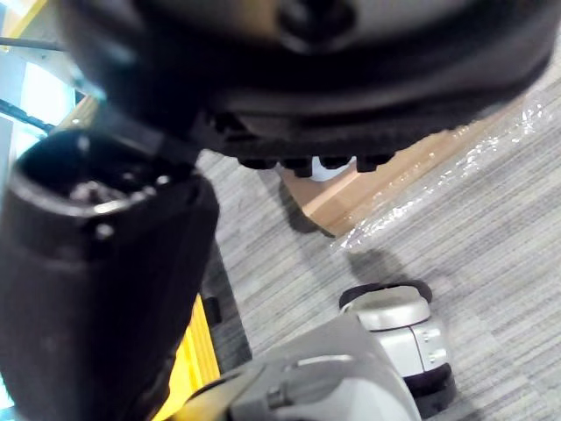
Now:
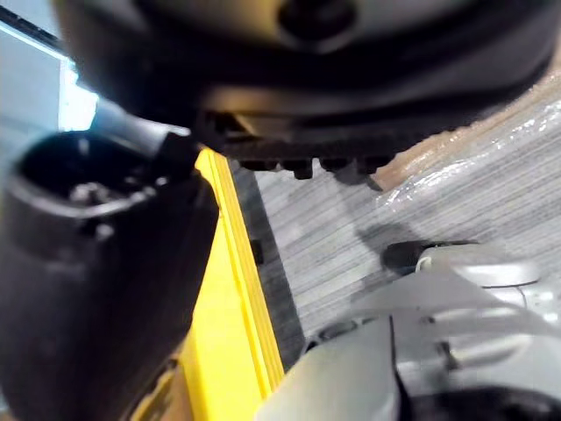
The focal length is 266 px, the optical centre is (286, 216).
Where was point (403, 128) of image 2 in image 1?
on the gripper
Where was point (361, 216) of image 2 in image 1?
[318, 263]
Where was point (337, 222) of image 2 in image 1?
[295, 270]
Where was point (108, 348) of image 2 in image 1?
on the gripper
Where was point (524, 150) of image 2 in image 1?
[450, 194]
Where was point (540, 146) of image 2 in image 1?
[463, 190]
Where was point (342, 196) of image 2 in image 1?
[298, 244]
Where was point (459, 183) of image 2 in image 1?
[400, 227]
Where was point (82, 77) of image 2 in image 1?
on the gripper
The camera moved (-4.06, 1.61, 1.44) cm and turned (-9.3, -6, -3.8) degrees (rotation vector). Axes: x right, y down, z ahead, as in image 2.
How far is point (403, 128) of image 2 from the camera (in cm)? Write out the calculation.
Same point in image 1: it moves with the camera, so can't triangulate
Depth ≈ 6.4 cm
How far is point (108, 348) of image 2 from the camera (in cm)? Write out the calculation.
Same point in image 1: it moves with the camera, so can't triangulate
Depth ≈ 4.7 cm
